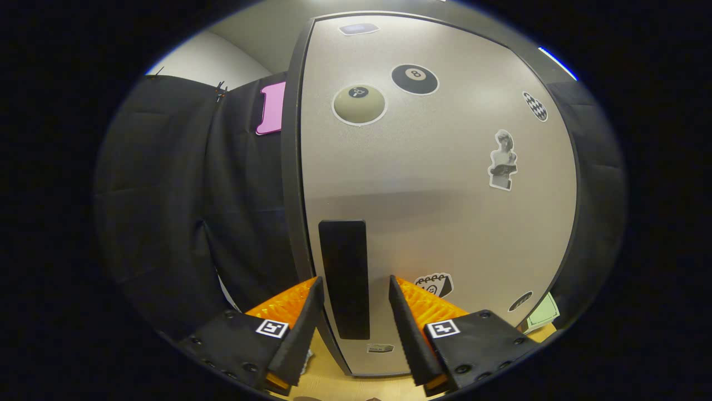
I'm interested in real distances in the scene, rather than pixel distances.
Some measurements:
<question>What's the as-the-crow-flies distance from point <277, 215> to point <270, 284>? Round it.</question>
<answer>Around 44cm, point to point.</answer>
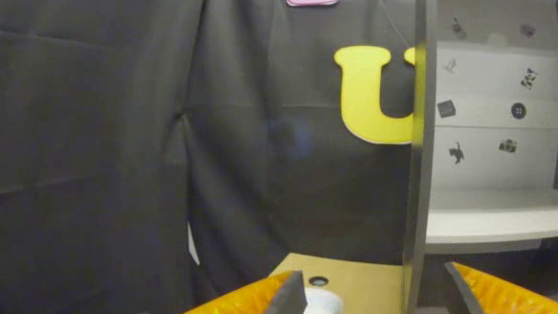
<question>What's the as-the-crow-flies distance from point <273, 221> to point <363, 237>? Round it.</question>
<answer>Around 30cm, point to point.</answer>
